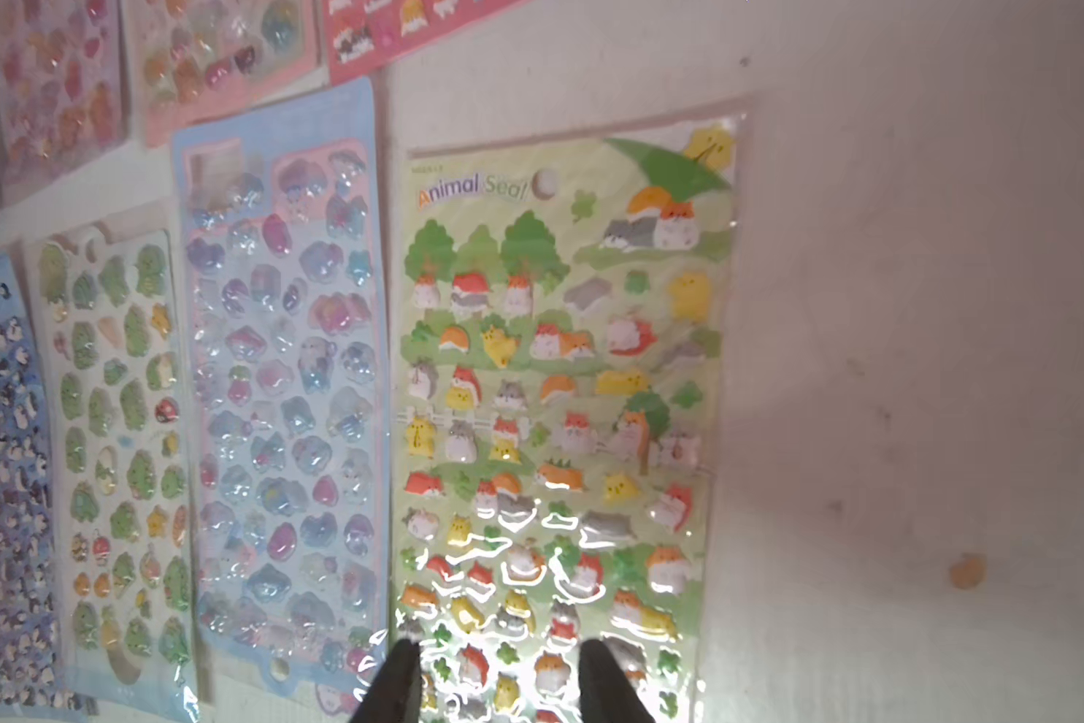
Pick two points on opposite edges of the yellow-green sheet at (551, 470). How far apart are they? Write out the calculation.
True size ≈ 9.8 cm
Opposite edges: (389, 468), (709, 473)
Size in the image = sqrt((709 - 389)^2 + (473 - 468)^2) = 320 px
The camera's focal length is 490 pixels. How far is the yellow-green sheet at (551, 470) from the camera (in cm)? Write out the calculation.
Distance = focal length * true size / size in the image = 490 * 9.8 / 320 = 15.0 cm
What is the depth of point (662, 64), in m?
0.129
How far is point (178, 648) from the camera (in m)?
0.207
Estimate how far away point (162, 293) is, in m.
0.206
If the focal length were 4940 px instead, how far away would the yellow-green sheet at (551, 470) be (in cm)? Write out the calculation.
Distance = focal length * true size / size in the image = 4940 * 9.8 / 320 = 151.3 cm
